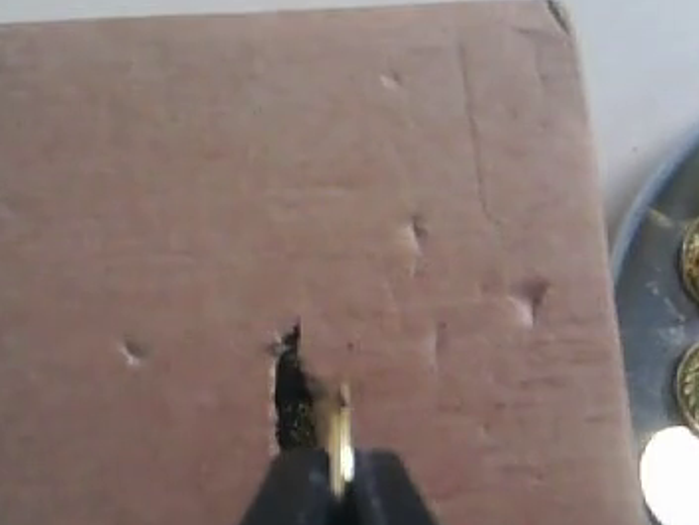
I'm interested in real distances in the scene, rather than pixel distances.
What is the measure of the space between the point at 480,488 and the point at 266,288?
2.23 inches

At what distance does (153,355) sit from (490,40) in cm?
9.5

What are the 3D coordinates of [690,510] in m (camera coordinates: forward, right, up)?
(0.285, 0.098, -0.071)

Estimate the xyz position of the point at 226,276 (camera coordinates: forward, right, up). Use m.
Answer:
(0.193, -0.024, -0.003)

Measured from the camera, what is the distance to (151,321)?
0.191 meters

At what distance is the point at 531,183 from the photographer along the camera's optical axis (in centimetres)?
19.9

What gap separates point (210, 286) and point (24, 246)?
38 mm

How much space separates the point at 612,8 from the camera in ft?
1.057

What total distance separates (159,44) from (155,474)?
0.087 m

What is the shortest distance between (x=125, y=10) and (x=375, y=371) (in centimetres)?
18.1

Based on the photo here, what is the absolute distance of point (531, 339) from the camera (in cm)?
19.3

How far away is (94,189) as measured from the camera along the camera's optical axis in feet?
0.642

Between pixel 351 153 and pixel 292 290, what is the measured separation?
0.101 ft

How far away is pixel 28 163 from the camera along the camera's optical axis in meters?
0.196

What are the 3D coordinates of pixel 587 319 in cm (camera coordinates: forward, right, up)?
(19.4, 4.7, -1.1)

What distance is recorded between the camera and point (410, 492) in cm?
10.4

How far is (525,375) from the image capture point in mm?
192

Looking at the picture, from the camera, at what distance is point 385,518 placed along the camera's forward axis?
0.097 metres
